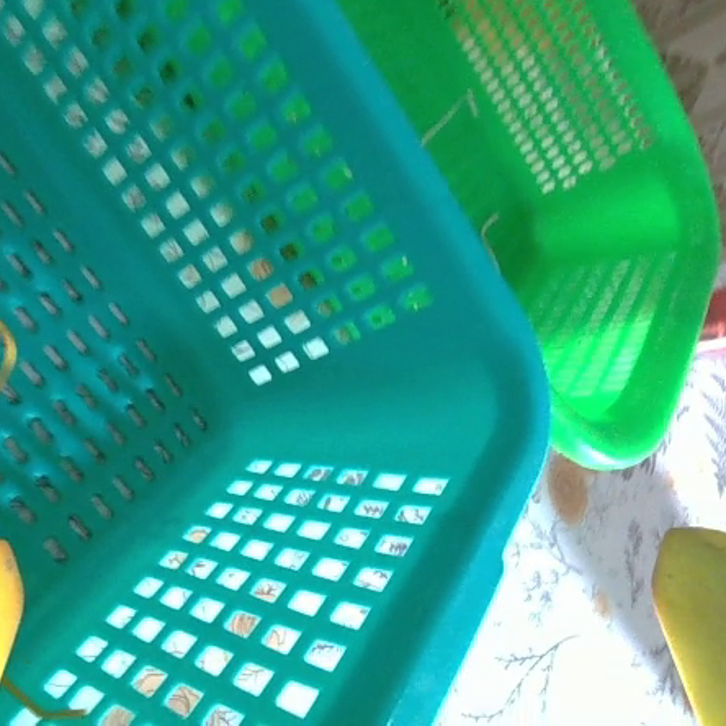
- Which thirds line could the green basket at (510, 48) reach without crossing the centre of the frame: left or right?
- right
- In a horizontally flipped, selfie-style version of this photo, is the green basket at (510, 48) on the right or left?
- left
